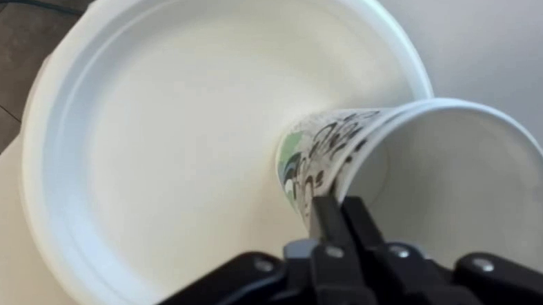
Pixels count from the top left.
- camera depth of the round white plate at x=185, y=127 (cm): 27.3
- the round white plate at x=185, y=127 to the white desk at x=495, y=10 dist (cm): 18.8
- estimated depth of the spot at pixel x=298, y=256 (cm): 13.5
